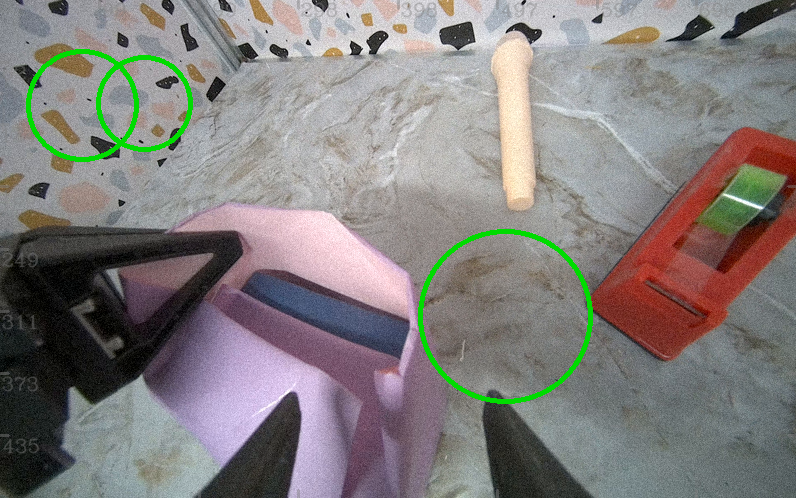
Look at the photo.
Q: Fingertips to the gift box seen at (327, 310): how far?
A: 6.9 centimetres
